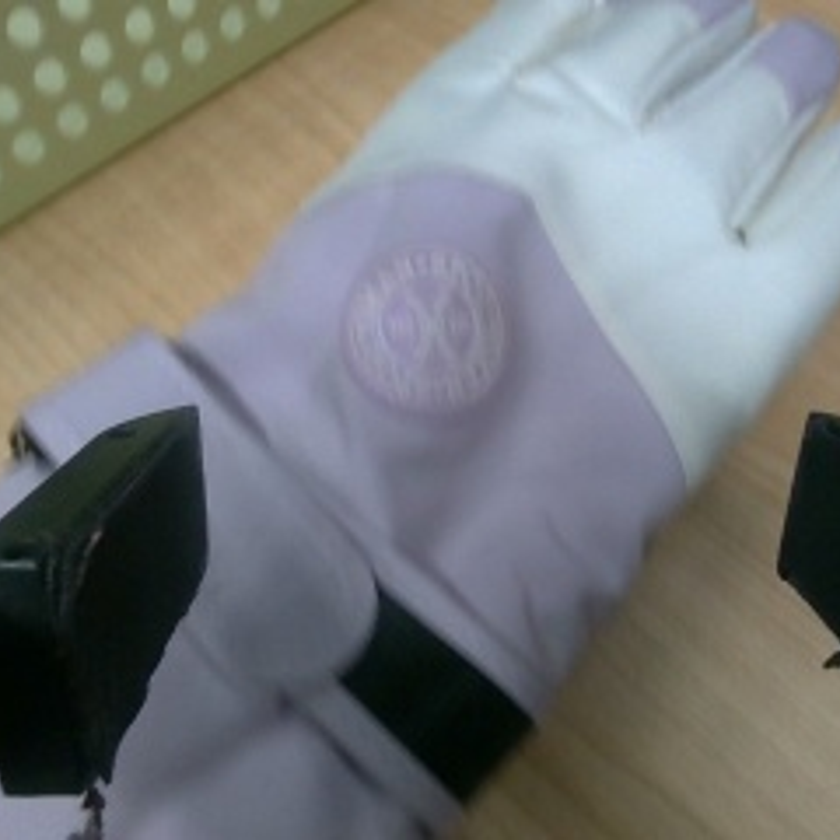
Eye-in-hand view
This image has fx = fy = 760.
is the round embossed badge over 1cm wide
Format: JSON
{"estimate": true}
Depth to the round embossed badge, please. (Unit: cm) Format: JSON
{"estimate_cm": 13}
